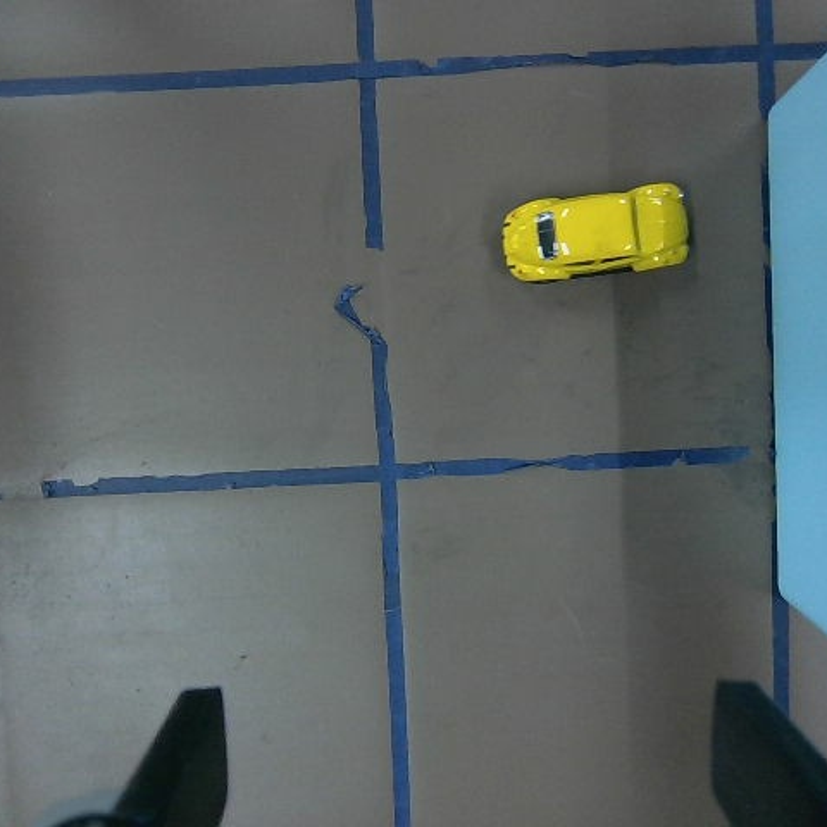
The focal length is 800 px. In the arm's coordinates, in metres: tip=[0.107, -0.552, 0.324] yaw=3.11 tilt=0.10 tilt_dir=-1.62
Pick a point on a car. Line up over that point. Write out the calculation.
Car: at (557, 240)
Where the gripper would land: (427, 511)
Gap right in the picture ≈ 0.077 m
Gap up in the picture ≈ 0.158 m
Picture right, in the arm's axes = (cos(yaw), sin(yaw)) = (cos(3.11), sin(3.11)) = (-1.000, 0.032)
Picture up, in the arm's axes = (-sin(yaw), cos(yaw)) = (-0.032, -1.000)
Move = gap right * picture right + gap up * picture up = 0.077 * (-1.000, 0.032) + 0.158 * (-0.032, -1.000) = (-0.082, -0.156) m
New position = tip + move = (0.107, -0.552) + (-0.082, -0.156) = (0.025, -0.708) m
Length of the move = sqrt((-0.082)^2 + (-0.156)^2) = 0.176 m
Lined up already (within 0.02 m)? 0.176 >= 0.02, so no
